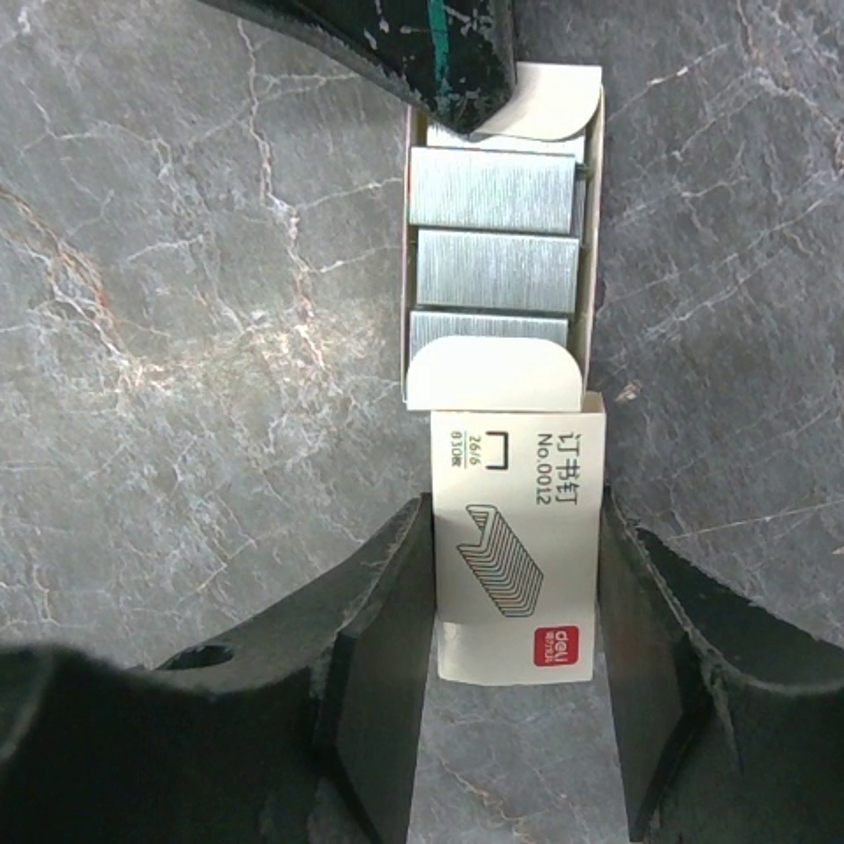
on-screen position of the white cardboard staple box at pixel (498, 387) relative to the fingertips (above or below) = Above.
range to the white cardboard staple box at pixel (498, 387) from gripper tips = 32 millimeters.
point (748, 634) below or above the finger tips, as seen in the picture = Below.
